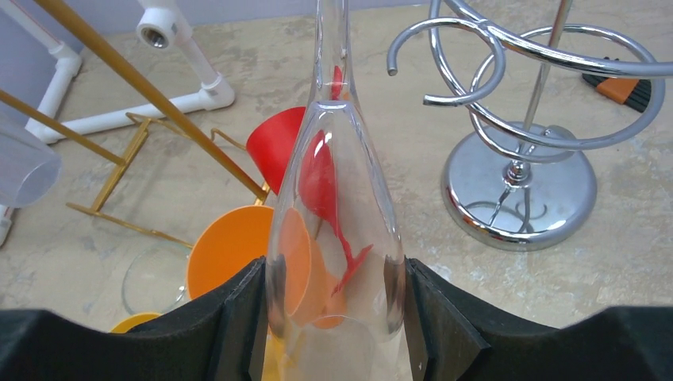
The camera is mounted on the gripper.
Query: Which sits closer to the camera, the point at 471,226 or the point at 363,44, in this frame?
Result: point at 471,226
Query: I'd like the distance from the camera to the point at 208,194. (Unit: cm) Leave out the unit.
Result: 46.4
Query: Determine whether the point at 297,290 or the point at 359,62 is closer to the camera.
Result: point at 297,290
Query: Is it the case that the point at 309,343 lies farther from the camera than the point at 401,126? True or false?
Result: False
